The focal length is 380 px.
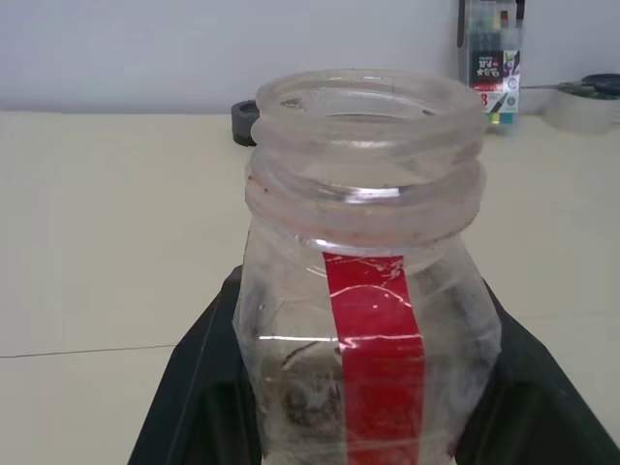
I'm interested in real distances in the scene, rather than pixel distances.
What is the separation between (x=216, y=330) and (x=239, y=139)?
378 mm

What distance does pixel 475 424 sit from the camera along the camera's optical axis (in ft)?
0.21

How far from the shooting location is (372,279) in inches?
2.55

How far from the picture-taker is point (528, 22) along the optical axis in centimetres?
49.3

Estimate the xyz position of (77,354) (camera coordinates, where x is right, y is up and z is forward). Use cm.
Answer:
(-12.1, -6.2, 19.4)

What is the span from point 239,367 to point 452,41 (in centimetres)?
54.8

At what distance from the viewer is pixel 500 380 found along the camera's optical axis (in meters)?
0.06

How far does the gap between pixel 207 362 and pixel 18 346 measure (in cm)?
19.5

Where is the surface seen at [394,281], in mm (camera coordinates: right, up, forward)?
(14, -8, 64)

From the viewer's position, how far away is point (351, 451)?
0.208 feet

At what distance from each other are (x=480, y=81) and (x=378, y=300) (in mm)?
481

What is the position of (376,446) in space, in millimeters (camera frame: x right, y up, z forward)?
(11, -35, 63)

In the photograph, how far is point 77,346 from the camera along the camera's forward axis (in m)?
0.20

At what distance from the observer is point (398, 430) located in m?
0.06

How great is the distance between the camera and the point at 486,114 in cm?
46.2

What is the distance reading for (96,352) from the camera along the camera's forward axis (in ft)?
0.64

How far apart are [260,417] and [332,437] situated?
0.01 m
